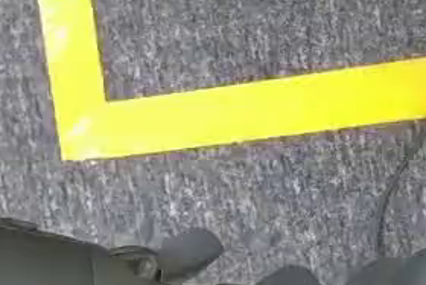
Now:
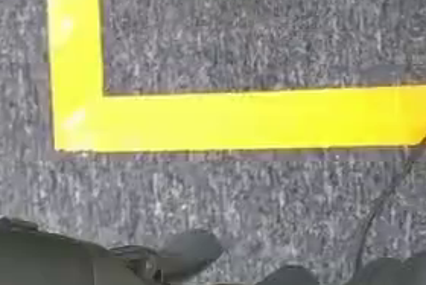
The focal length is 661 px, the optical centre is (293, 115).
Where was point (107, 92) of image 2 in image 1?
[110, 97]
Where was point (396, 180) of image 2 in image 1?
[409, 155]
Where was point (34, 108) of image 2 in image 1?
[37, 122]
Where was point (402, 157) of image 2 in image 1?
[413, 131]
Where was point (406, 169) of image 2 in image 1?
[418, 143]
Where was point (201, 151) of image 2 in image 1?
[211, 147]
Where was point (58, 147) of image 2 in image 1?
[65, 157]
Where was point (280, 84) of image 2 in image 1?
[284, 71]
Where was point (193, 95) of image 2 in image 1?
[197, 91]
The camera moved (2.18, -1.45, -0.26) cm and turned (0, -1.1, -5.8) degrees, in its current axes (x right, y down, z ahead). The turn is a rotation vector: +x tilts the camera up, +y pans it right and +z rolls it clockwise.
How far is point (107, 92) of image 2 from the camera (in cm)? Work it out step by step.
Same point in image 1: (110, 97)
Lens distortion: small
Corrected for the turn = (110, 97) rotated by (0, 1.1, 5.8) degrees = (126, 79)
Shift in x = 126 - 107 = 19 px
Pixels from centre = 126 - 293 = -167 px
Depth = (focal length × move right - pixels from centre × move ahead) / shift = (661 × 2.18 - (-167) × (-0.26)) / 19 = (1440.98 - 43.42) / 19 = 1397.56 / 19 = 73.6 cm
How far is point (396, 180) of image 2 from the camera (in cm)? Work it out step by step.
Same point in image 1: (409, 155)
Lens distortion: small
Corrected for the turn = (409, 155) rotated by (0, 1.1, 5.8) degrees = (417, 167)
Shift in x = 417 - 396 = 21 px
Pixels from centre = 417 - 293 = 124 px
Depth = (focal length × move right - pixels from centre × move ahead) / shift = (661 × 2.18 - 124 × (-0.26)) / 21 = (1440.98 - (-32.24)) / 21 = 1473.22 / 21 = 70.2 cm
